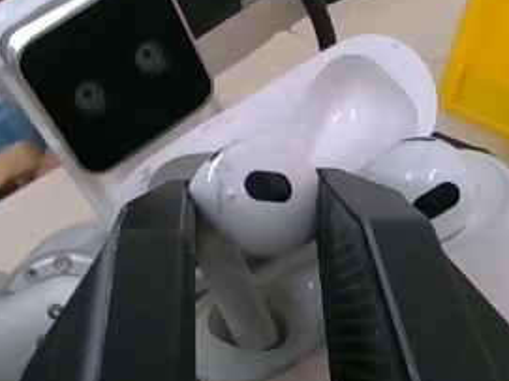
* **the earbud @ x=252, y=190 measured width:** 1.6 centimetres
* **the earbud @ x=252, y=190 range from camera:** 9.4 centimetres
